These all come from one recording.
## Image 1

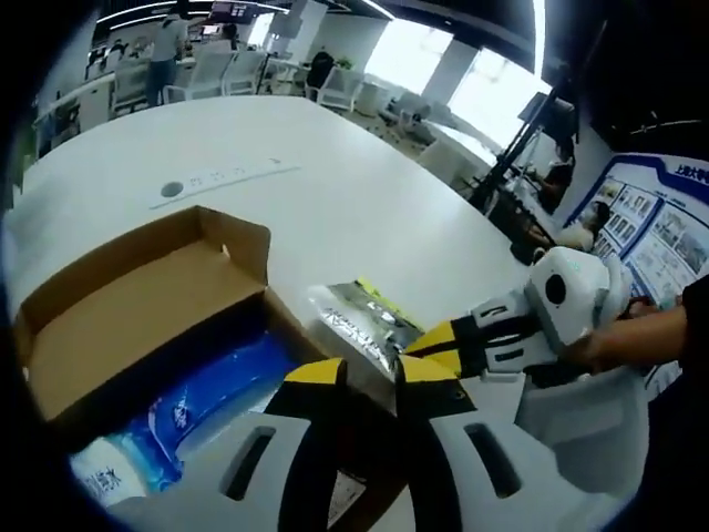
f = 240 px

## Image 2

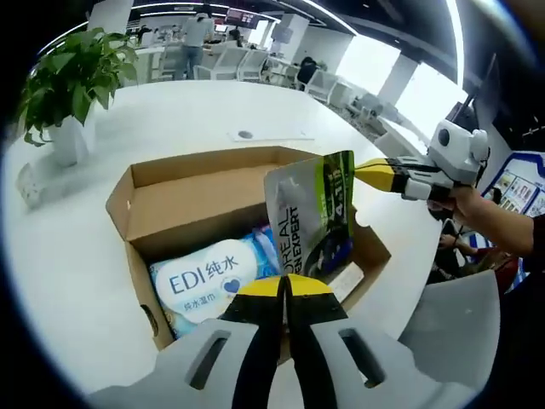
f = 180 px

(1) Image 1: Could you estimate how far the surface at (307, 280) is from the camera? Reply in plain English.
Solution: The camera is separated from the surface at (307, 280) by 26.9 centimeters.
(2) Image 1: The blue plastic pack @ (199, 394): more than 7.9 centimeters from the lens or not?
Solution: yes
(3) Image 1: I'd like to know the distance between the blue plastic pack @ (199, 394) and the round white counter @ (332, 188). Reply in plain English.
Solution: As the crow flies, the blue plastic pack @ (199, 394) to the round white counter @ (332, 188) is 38.5 centimeters.
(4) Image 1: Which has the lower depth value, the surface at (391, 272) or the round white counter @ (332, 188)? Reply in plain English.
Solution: Between the surface at (391, 272) and the round white counter @ (332, 188), the one closer to the camera is the surface at (391, 272).
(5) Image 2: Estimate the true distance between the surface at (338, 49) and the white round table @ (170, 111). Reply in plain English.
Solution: The straight-line distance between the surface at (338, 49) and the white round table @ (170, 111) is 622.8 centimeters.
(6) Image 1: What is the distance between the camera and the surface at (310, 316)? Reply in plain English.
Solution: The camera depth at the surface at (310, 316) is 24.0 centimeters.
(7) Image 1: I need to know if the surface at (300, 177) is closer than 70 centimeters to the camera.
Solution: yes
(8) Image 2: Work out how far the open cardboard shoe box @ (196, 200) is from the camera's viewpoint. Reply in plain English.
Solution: The distance between the lens and the open cardboard shoe box @ (196, 200) is 20.7 centimeters.
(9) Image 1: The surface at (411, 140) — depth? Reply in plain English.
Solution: The camera is separated from the surface at (411, 140) by 378.1 centimeters.
